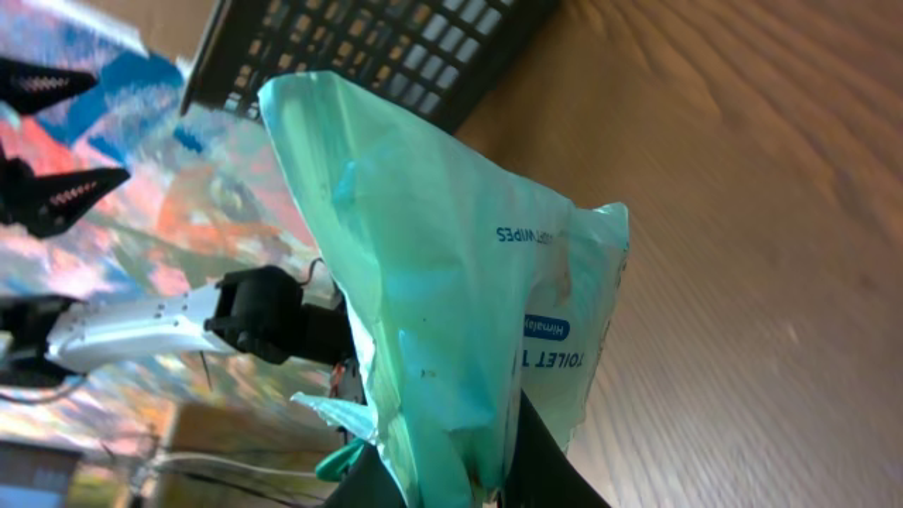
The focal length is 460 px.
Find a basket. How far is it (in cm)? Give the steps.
Location: (425, 50)
Edges: (195, 66), (507, 66)
Size in pixels = 507 − 195 = 312 px
Physical size ≈ 31.1 cm
Distance from the camera = focal length × physical size / size in pixels = 460 × 31.1 / 312 = 45.9 cm
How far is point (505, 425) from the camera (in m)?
0.069
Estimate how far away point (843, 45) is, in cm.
23.5
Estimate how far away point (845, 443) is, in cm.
18.2
